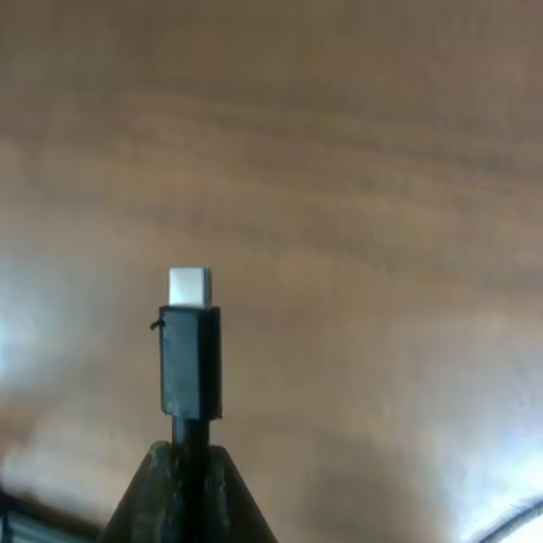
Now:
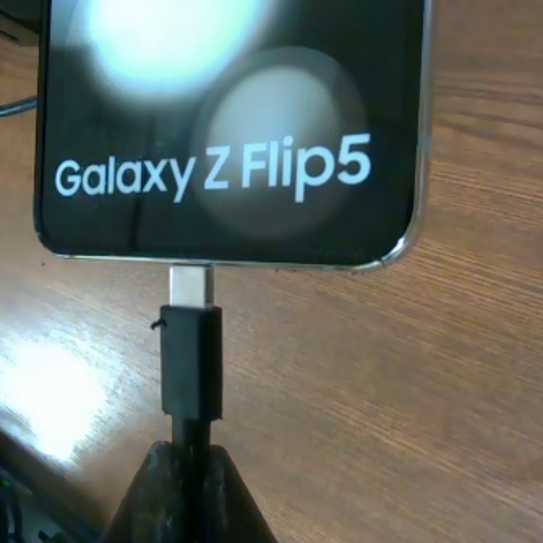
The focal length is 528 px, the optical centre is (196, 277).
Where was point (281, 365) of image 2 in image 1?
[54, 329]
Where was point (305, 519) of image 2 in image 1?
[95, 429]
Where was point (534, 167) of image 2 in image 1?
[180, 158]
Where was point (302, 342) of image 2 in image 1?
[64, 309]
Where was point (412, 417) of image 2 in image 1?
[143, 345]
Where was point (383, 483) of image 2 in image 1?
[136, 392]
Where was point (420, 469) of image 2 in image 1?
[155, 377]
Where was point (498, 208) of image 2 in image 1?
[165, 190]
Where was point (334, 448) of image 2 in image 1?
[102, 377]
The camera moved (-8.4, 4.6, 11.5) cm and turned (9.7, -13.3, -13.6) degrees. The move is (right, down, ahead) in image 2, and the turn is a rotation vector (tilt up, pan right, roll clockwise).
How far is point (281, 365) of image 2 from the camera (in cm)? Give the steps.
In image 1: (54, 329)
Lens distortion: small
With the camera's turn undone = (54, 329) rotated by (-9.7, 13.3, 13.6) degrees = (158, 397)
Parallax in x = 158 - 281 = -123 px
Pixels from centre = 158 - 196 = -38 px
Depth = (focal length · move right - pixels from centre · move ahead) / parallax = (528 · (-8.4) - (-38) · 11.5) / (-123) = (-4435.2 - (-437)) / (-123) = -3998.2 / (-123) = 32.5 cm
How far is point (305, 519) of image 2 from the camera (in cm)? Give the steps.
In image 1: (95, 429)
Lens distortion: small
With the camera's turn undone = (95, 429) rotated by (-9.7, 13.3, 13.6) degrees = (171, 511)
Parallax in x = 171 - 305 = -134 px
Pixels from centre = 171 - 196 = -25 px
Depth = (focal length · move right - pixels from centre · move ahead) / parallax = (528 · (-8.4) - (-25) · 11.5) / (-134) = (-4435.2 - (-287.5)) / (-134) = -4147.7 / (-134) = 31.0 cm
